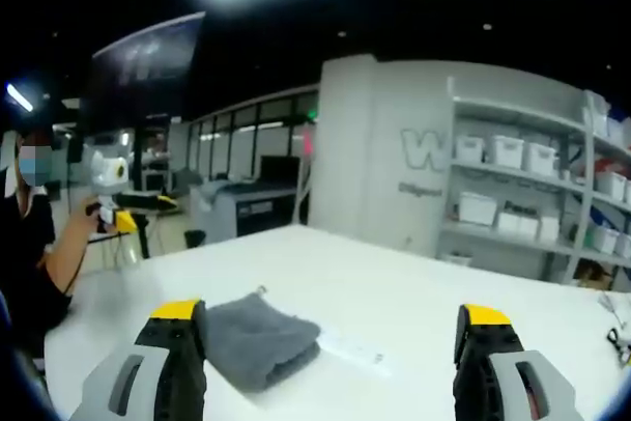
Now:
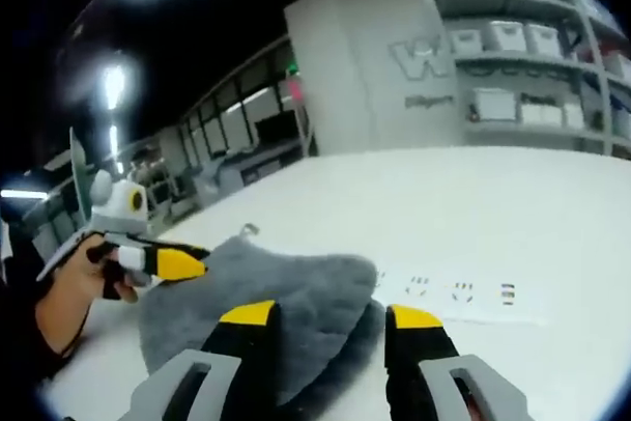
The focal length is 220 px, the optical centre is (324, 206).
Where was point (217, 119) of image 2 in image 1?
[228, 134]
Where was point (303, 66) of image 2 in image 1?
[321, 122]
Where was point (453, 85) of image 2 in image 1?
[444, 184]
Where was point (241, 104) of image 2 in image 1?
[256, 128]
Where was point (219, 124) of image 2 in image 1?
[228, 140]
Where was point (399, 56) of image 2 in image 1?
[407, 142]
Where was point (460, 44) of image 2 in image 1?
[462, 148]
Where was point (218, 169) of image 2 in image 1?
[217, 191]
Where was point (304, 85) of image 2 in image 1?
[316, 141]
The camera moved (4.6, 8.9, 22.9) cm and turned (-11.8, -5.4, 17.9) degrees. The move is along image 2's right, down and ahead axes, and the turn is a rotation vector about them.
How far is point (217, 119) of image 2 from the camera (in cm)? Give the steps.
In image 1: (228, 134)
Lens distortion: too large to triangulate
Depth by eye ≈ 426.4 cm
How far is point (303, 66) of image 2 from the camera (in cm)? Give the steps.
In image 1: (321, 122)
Lens distortion: too large to triangulate
Depth by eye ≈ 233.3 cm
